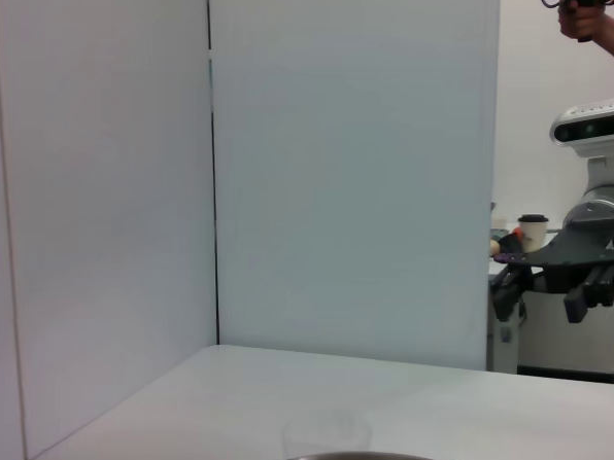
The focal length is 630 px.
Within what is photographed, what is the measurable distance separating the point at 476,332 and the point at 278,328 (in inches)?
11.46

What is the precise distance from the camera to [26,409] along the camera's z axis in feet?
1.95

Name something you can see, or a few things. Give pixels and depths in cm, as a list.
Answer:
- grain cup (327, 434): 65.9 cm

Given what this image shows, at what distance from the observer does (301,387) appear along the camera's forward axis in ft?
2.61

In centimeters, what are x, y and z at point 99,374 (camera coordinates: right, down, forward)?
(-23.2, 16.2, 70.3)

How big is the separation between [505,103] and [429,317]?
2.00 meters

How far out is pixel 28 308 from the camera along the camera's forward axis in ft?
1.95

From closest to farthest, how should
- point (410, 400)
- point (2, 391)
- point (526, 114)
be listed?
point (2, 391) < point (410, 400) < point (526, 114)

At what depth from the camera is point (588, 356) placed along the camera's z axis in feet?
8.94

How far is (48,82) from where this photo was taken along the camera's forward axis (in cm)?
61.1

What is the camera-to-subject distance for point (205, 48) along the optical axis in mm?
922

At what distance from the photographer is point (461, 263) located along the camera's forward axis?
0.87 metres

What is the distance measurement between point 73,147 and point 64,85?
0.06 metres

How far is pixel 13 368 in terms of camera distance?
0.58 m

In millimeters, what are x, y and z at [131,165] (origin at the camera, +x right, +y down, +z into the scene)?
(-209, -77, 748)

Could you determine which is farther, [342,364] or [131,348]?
[342,364]

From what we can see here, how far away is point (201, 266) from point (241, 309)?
3.88 inches

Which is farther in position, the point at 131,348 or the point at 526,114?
the point at 526,114
